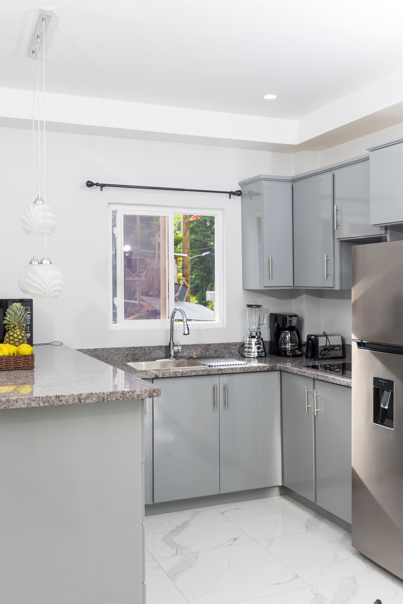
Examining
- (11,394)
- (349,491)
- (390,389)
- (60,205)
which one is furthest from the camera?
(60,205)

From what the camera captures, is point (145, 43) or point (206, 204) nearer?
point (145, 43)

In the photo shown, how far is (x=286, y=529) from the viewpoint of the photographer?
10.1ft

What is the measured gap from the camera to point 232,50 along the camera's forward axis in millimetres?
2695

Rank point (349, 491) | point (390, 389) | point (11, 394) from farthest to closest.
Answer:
point (349, 491) → point (390, 389) → point (11, 394)

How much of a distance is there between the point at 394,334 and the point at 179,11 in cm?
173

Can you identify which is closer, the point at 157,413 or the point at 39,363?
the point at 39,363

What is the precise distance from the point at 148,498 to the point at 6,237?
1.87 metres

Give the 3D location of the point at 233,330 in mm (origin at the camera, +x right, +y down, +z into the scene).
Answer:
(245, 217, 4020)

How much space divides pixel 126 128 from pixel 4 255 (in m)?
1.15

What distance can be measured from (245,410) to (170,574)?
1.17 m

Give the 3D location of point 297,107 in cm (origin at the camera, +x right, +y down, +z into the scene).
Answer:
(65, -132, 356)

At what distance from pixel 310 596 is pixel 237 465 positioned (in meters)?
1.11

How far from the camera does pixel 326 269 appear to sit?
3.48 m

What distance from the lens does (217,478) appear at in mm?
3379

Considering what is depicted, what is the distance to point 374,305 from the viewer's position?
8.25 feet

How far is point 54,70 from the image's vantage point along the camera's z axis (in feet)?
9.62

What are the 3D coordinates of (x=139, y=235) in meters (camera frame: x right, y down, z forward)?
(-0.45, -0.49, 3.81)

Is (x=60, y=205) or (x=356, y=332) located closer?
(x=356, y=332)

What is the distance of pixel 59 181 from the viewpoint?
11.5ft

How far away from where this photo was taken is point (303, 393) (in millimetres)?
3283

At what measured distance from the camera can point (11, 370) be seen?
229 centimetres

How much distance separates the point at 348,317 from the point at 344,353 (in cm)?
26
